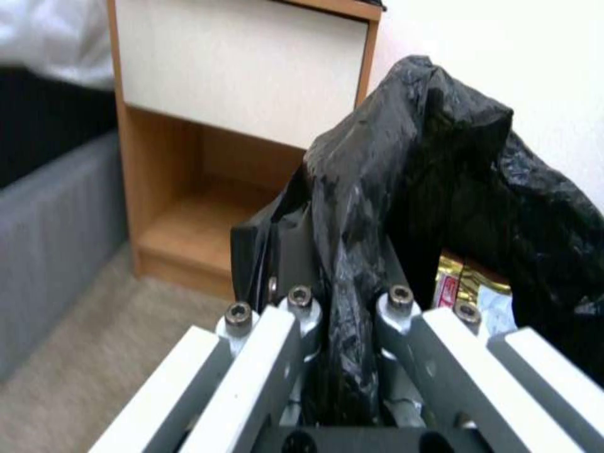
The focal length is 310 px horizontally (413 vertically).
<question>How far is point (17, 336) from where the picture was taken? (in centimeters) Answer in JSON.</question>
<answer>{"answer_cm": 43.8}</answer>
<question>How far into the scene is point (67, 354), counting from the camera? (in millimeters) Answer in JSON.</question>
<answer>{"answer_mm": 483}</answer>
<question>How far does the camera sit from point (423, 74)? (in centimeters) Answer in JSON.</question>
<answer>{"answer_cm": 13.1}</answer>
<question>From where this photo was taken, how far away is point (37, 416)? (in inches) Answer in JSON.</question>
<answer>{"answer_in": 16.5}</answer>
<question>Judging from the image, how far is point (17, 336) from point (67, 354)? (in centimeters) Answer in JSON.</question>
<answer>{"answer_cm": 6.7}</answer>
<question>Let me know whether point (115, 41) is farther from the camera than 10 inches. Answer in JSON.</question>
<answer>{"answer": true}</answer>
